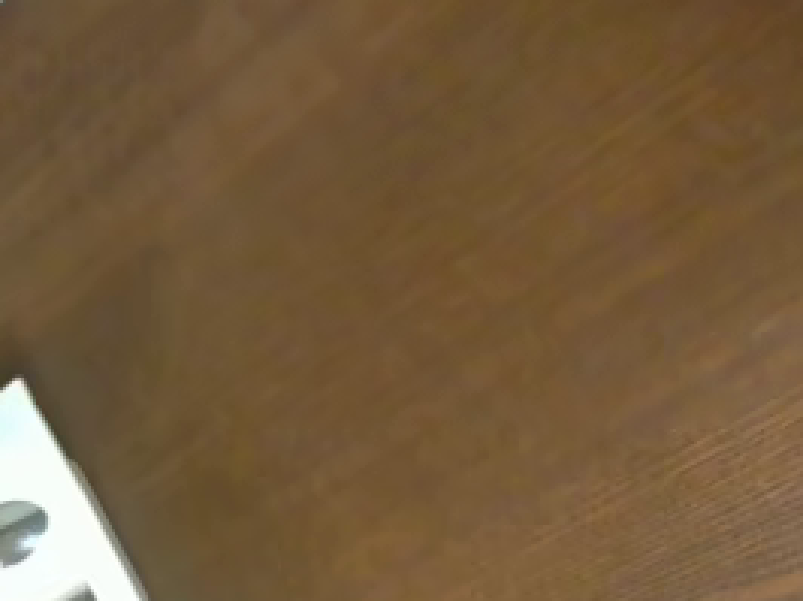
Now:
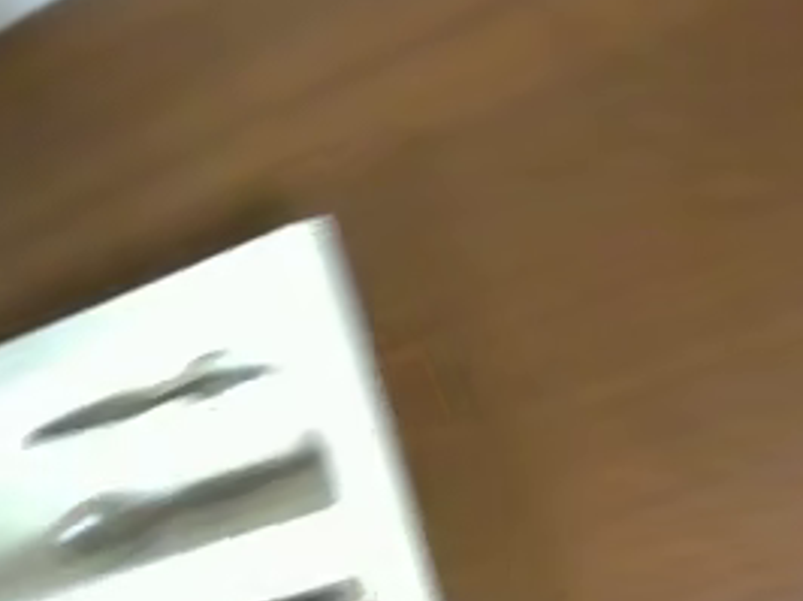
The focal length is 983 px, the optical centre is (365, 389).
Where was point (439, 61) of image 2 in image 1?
[133, 185]
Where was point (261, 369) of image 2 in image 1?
[38, 515]
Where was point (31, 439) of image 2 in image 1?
out of view
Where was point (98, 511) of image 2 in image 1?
out of view
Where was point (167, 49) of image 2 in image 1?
out of view
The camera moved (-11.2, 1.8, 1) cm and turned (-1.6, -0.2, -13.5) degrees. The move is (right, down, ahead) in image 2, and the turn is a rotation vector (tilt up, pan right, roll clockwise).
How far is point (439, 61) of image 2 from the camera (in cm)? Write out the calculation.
Match in image 1: (133, 185)
Lens distortion: small
Without the rotation = (133, 185) rotated by (1.6, 0.2, 13.5) degrees = (193, 108)
Shift in x = 193 - 439 = -246 px
Pixels from centre = 193 - 365 = -172 px
Depth = (focal length * move right - pixels from centre * move ahead) / shift = (983 * (-11.2) - (-172) * 1) / (-246) = (-11009.6 - (-172)) / (-246) = -10837.6 / (-246) = 44.1 cm
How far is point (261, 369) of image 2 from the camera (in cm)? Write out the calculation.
Match in image 1: (38, 515)
Lens distortion: small
Without the rotation = (38, 515) rotated by (1.6, 0.2, 13.5) degrees = (25, 408)
Shift in x = 25 - 261 = -236 px
Pixels from centre = 25 - 365 = -340 px
Depth = (focal length * move right - pixels from centre * move ahead) / shift = (983 * (-11.2) - (-340) * 1) / (-236) = (-11009.6 - (-340)) / (-236) = -10669.6 / (-236) = 45.2 cm
